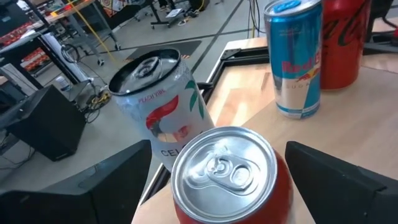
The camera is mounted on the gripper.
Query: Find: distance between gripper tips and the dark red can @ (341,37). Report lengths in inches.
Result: Around 7.9 in to the dark red can @ (341,37).
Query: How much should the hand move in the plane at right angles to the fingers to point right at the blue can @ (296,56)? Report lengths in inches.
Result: Roughly 3.3 in right and 1.6 in up.
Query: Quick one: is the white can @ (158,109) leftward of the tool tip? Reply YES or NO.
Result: YES
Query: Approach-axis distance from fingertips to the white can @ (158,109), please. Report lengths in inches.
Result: 0.8 in more.
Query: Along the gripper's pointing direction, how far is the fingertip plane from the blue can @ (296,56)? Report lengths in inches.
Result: About 4.2 in, forward only.
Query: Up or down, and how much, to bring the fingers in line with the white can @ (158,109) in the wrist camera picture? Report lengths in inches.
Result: Around 0.6 in up, I think.
